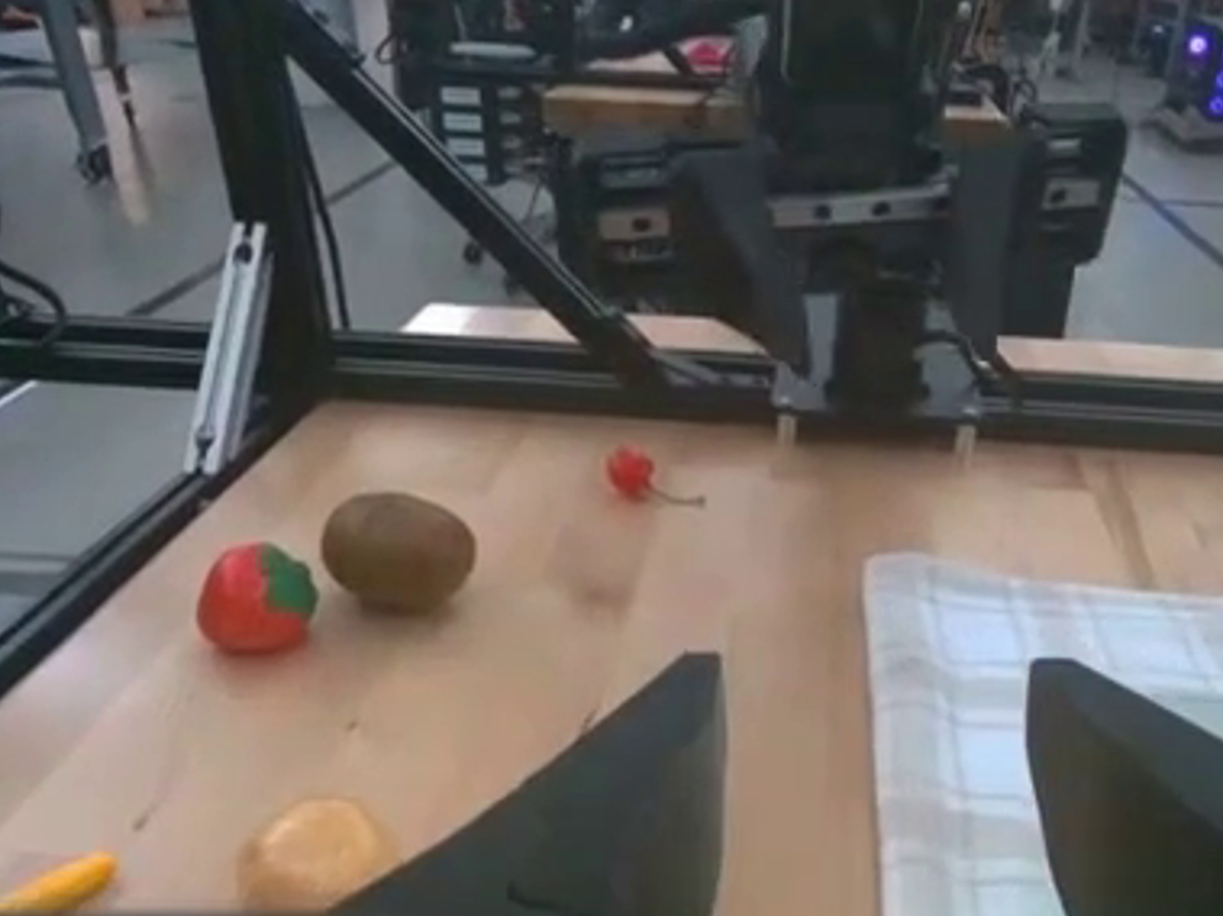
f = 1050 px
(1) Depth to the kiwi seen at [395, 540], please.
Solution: roughly 17 in
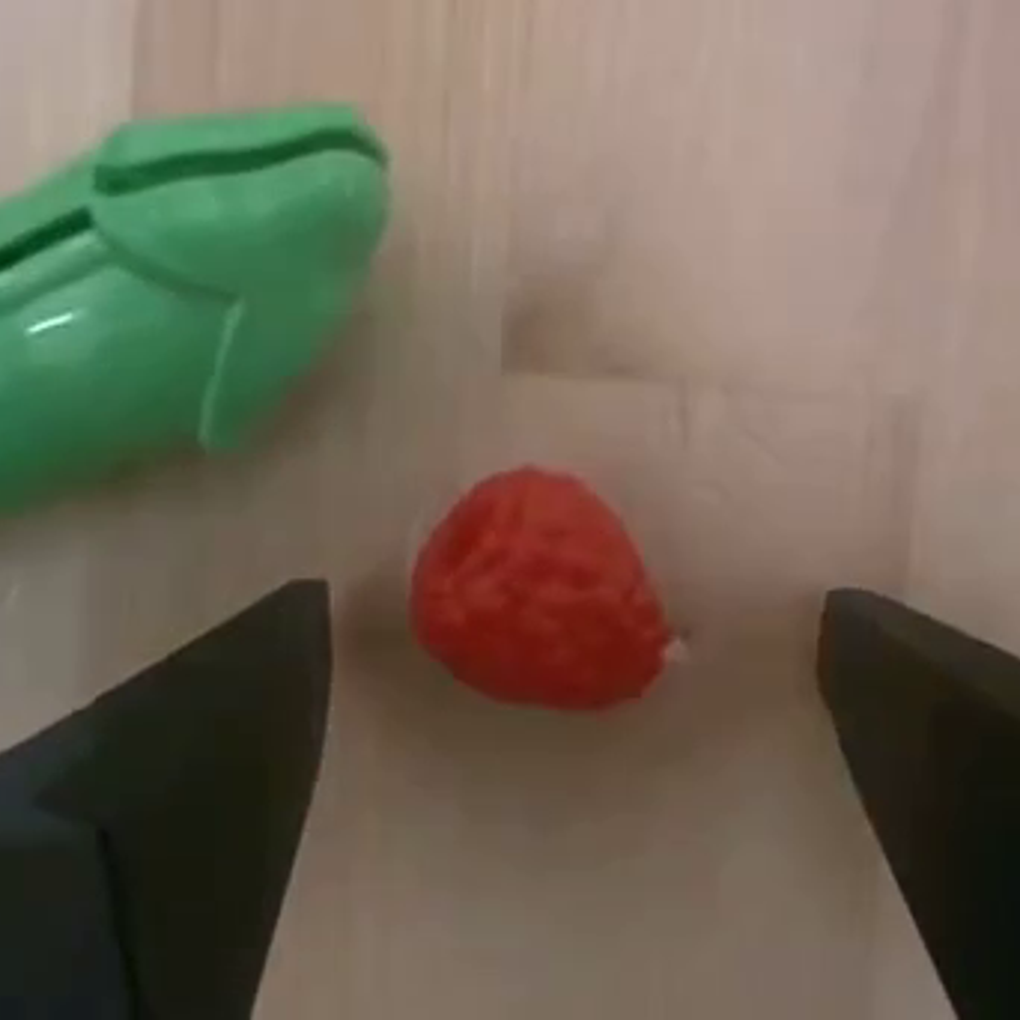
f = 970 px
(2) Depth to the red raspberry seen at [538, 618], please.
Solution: roughly 4 in
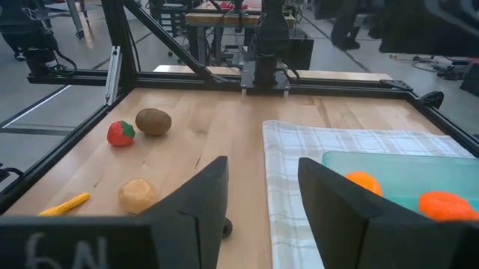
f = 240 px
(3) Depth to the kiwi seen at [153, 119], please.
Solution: roughly 17 in
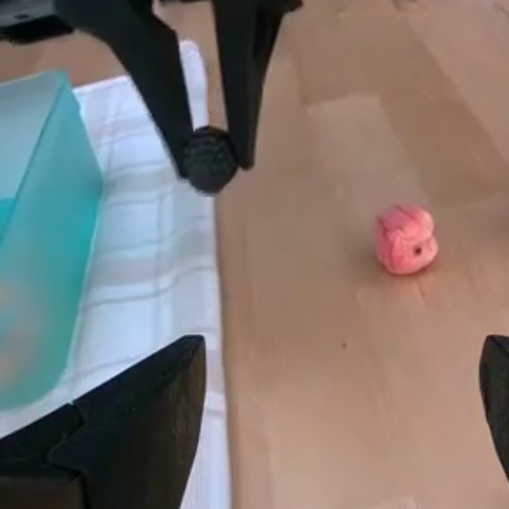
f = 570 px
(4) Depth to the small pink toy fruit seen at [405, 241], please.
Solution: roughly 9 in
